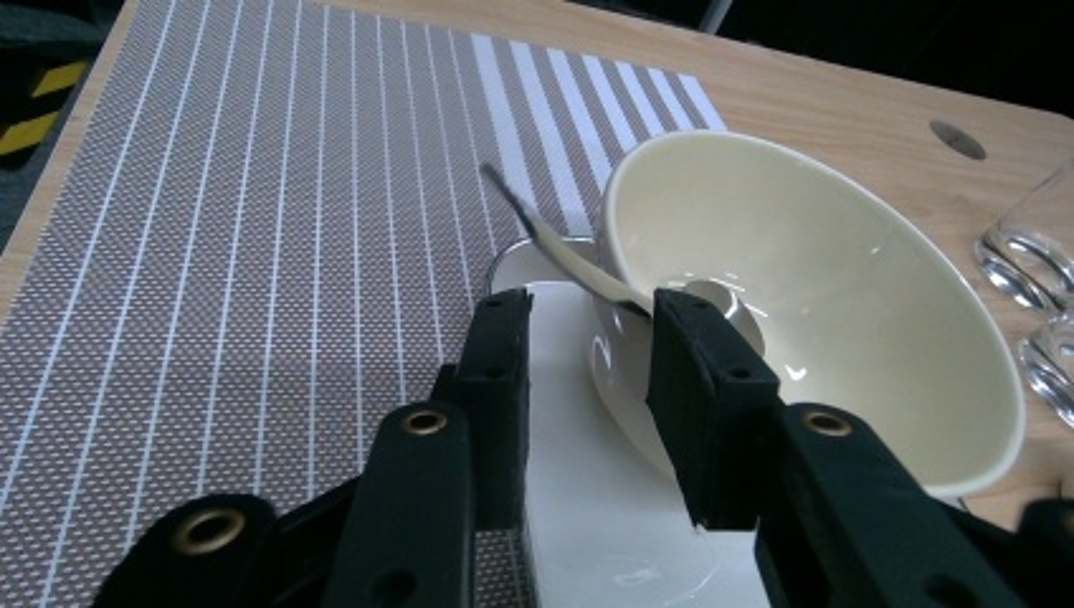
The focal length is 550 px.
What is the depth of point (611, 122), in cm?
29.5
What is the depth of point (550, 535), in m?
0.153
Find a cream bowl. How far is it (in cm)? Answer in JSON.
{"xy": [821, 292], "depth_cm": 19.9}
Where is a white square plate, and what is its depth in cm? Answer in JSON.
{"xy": [571, 495], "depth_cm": 16.2}
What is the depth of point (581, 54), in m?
0.333
